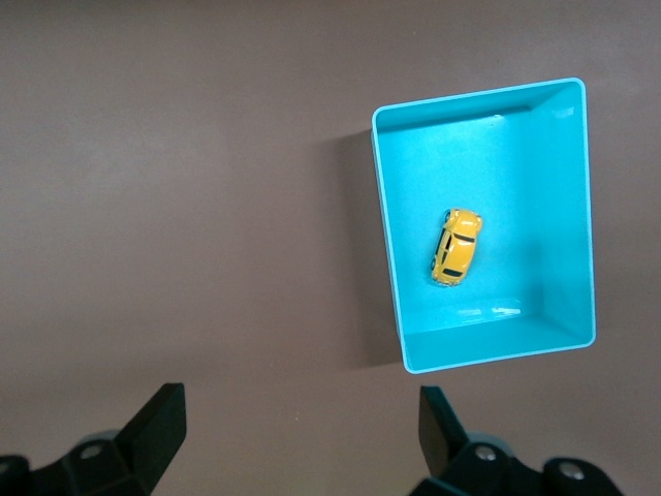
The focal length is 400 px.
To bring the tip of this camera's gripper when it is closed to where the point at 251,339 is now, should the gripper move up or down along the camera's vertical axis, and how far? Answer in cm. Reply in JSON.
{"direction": "down", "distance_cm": 7.2}

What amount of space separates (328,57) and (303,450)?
574 mm

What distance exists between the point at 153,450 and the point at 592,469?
12.2 centimetres

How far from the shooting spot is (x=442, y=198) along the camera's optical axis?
1.839 feet

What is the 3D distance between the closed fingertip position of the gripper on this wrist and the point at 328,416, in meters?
0.488

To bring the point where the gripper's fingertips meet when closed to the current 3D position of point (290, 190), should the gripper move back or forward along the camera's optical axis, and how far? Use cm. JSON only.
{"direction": "forward", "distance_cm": 38.9}

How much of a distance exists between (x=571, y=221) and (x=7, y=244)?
75.9cm

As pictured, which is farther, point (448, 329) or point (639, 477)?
point (639, 477)

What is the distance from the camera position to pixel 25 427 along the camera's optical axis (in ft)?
1.977

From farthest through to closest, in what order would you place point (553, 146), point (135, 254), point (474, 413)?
point (474, 413), point (135, 254), point (553, 146)

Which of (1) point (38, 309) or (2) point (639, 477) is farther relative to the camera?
(2) point (639, 477)

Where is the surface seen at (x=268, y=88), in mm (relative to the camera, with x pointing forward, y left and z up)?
(530, 86, 214)

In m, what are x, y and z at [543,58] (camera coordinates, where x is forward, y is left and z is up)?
(0.530, -0.282, 0.256)

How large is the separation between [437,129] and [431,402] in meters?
0.476

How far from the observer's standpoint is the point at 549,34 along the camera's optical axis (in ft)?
1.722

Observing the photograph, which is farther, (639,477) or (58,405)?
(639,477)

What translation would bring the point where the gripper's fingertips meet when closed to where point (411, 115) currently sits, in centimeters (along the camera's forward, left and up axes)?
(32.5, -10.7, 22.5)

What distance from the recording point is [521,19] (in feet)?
1.710

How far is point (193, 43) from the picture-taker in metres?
0.518

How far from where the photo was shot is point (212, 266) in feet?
1.862

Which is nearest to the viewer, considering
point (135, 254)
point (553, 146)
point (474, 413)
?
point (553, 146)

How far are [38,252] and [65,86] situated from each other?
0.760ft

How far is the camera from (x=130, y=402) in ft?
1.968

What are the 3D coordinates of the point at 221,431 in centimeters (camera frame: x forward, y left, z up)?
(61.1, 17.1, -27.9)

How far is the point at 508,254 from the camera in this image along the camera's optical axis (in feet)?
1.889

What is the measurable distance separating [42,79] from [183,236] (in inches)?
10.67

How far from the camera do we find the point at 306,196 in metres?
0.555
